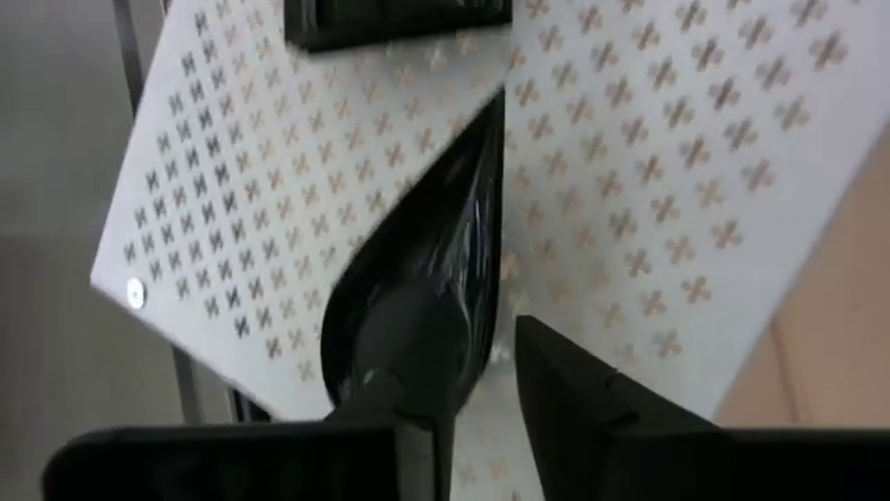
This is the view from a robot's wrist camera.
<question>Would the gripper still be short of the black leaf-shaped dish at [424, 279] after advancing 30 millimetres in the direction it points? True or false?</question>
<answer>false</answer>
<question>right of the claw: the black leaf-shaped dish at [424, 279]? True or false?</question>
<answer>false</answer>
